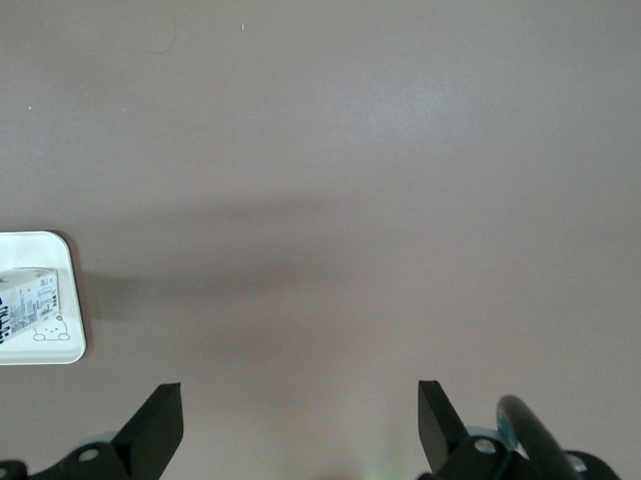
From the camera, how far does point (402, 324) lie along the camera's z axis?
0.62 metres

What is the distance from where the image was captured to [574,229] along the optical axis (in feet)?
1.91

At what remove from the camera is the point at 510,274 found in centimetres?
60.0

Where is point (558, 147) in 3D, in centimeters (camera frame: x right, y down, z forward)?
(33.6, -13.1, 55.6)

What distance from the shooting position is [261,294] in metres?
0.62

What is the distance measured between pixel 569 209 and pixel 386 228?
0.27 metres

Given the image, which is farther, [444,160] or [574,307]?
[574,307]

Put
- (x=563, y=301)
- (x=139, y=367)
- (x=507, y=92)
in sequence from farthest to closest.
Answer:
(x=139, y=367) → (x=563, y=301) → (x=507, y=92)

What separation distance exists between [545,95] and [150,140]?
1.823 feet

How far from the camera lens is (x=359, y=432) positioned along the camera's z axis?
2.203 feet

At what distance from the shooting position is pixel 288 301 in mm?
622

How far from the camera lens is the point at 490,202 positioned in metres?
0.58

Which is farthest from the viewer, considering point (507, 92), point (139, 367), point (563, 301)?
point (139, 367)

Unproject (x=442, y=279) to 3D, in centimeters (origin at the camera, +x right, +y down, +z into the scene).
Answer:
(18.6, 6.1, 60.5)

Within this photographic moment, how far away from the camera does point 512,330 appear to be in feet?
2.04

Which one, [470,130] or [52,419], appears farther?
[52,419]

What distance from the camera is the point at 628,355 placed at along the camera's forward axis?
0.62 m

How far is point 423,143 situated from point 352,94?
0.392ft

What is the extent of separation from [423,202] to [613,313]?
1.151 ft

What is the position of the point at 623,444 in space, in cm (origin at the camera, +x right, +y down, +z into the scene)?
(51.0, 34.4, 65.8)

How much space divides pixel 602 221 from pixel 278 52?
525 millimetres

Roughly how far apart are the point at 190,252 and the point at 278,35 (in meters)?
0.34

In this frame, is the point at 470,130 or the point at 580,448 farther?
the point at 580,448
